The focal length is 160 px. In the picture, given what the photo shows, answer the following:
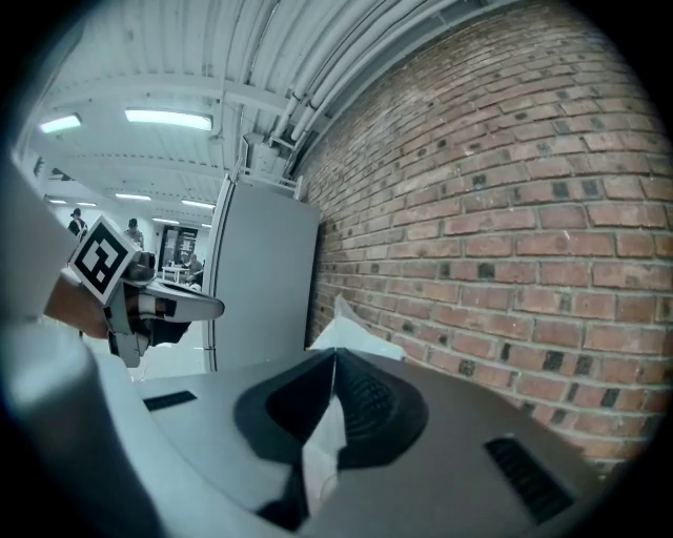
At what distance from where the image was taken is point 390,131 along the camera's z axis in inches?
23.28

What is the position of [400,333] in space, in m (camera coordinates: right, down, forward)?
(0.200, 0.205, 0.463)

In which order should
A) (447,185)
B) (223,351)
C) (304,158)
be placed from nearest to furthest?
(447,185), (223,351), (304,158)

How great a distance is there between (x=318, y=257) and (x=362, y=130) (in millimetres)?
864

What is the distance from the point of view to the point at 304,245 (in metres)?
0.879

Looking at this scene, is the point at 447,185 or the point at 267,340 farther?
the point at 267,340

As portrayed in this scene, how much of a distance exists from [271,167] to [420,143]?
2259 mm

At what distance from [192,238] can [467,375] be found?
633.1 cm

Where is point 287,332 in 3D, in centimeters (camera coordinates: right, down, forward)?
(-27.7, 35.6, 83.0)

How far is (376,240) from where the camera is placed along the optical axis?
0.604 metres

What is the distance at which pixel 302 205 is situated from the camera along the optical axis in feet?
2.831

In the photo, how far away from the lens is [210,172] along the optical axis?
233.0cm

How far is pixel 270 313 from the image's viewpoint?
775 mm

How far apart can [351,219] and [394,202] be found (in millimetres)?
260

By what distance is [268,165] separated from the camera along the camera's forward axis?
76.95 inches

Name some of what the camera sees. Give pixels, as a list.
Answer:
- package (352, 334)

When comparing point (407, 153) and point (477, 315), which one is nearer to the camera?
point (477, 315)

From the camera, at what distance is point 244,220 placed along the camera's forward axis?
69.0cm
